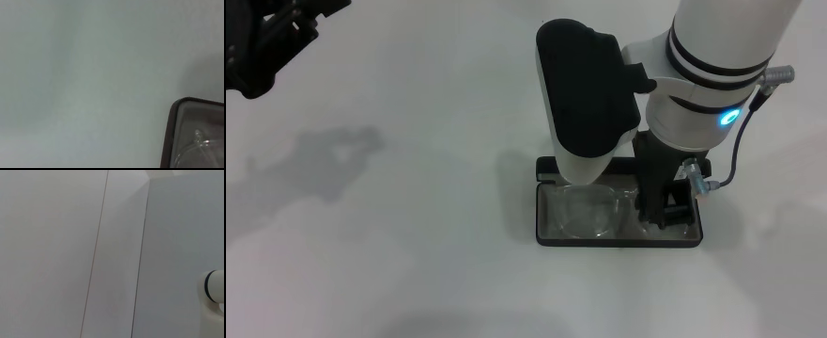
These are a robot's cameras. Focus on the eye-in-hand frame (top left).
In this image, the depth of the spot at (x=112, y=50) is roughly 10.2 inches.
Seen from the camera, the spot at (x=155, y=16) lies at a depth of 10.5 inches.
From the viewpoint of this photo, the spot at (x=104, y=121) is 10.0 inches away.
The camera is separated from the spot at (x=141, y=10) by 10.4 inches.
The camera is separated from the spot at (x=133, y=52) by 10.3 inches.
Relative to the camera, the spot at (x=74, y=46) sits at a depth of 10.1 inches.
